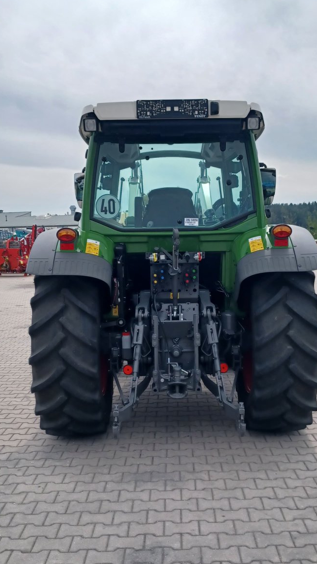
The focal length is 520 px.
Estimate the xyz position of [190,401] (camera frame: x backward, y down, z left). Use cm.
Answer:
(-498, 116, -31)

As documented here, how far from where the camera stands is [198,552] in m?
2.57

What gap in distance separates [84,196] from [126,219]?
39cm

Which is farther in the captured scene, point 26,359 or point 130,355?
point 26,359

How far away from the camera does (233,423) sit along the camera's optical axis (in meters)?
4.37

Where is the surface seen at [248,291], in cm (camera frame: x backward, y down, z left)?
(-411, 8, -72)

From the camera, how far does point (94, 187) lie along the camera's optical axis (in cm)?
428

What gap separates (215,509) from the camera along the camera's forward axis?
2.97 meters

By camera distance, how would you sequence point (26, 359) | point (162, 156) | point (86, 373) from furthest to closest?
1. point (26, 359)
2. point (162, 156)
3. point (86, 373)

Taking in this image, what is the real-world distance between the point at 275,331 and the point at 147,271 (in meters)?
1.38

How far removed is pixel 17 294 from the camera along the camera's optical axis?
15.3m

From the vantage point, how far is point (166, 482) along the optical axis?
10.9 feet

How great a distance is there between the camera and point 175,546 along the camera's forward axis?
2620 millimetres

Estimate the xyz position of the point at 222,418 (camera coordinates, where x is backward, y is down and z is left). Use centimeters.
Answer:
(-447, 120, -56)

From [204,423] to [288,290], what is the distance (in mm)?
1397

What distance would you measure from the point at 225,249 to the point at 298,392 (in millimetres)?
1273

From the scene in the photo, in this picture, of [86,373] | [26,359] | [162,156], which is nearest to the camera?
[86,373]

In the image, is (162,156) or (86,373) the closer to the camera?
(86,373)

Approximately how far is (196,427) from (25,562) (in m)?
2.02

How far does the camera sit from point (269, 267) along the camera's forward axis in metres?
3.76

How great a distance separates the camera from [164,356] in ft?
13.2

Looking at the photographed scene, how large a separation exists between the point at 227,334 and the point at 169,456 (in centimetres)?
106
